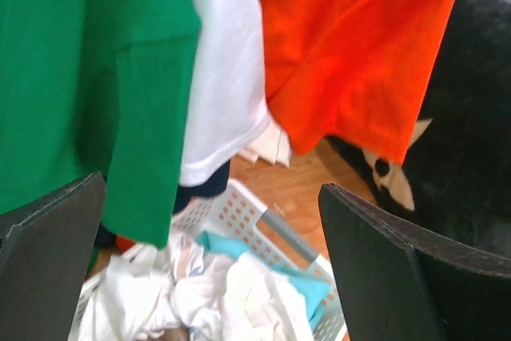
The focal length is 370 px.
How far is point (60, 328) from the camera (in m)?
0.110
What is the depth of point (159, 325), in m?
0.327
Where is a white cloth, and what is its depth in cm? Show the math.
Position in the image: (241, 305)
Opposite edges: (89, 298), (303, 298)
Apparent size = 303 - 89 = 214 px
Actual size ~ 20.2 cm
Depth = focal length * actual size / apparent size = 370 * 20.2 / 214 = 34.9 cm
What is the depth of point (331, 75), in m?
0.285
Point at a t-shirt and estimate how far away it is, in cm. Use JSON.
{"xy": [51, 22], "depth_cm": 20.5}
